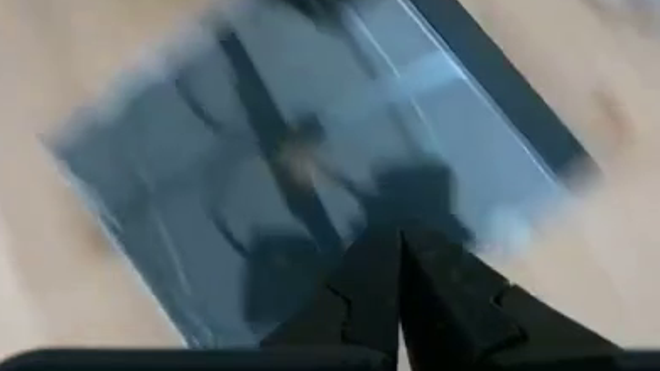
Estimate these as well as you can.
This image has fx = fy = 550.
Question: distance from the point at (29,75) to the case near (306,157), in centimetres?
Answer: 11 centimeters.

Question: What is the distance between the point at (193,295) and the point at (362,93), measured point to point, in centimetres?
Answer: 9 centimeters.

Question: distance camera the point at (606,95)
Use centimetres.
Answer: 19 centimeters.

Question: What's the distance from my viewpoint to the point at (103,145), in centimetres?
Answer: 20 centimeters.

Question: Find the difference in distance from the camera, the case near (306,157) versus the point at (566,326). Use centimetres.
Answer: 13 centimeters.

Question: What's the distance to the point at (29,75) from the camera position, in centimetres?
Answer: 20 centimeters.

